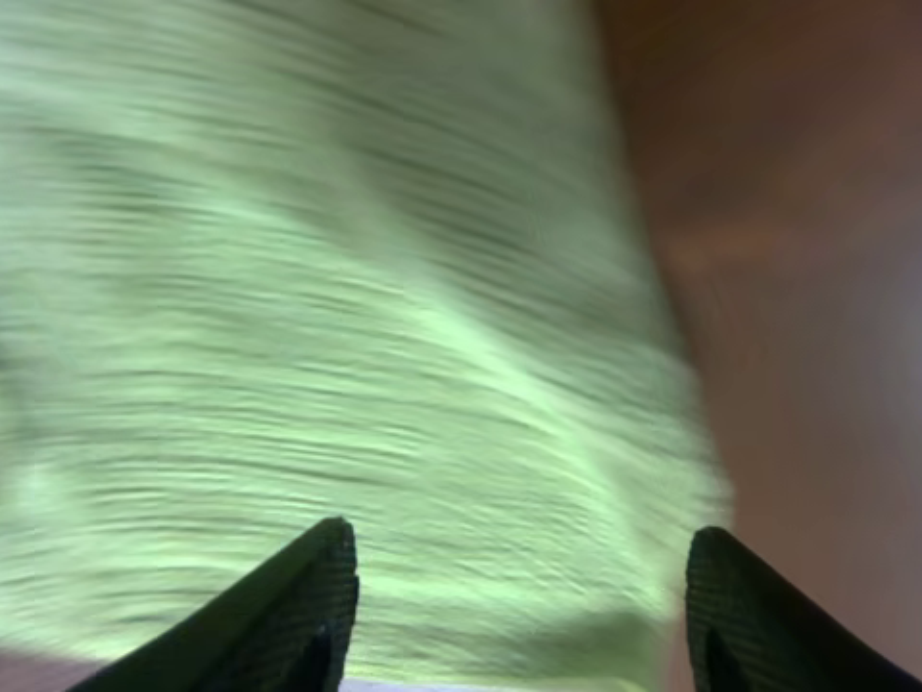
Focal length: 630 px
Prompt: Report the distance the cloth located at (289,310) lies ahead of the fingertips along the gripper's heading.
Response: 6.4 cm

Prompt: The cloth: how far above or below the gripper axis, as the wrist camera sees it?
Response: 1.7 cm up

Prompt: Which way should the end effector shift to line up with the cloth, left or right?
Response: Left

